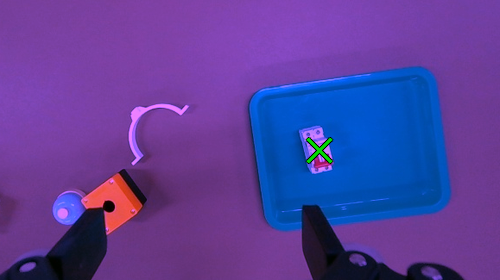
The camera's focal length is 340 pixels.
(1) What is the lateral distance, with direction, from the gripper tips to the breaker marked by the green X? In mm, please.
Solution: right 170 millimeters
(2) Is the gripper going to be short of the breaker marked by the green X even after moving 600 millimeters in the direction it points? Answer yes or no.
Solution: no
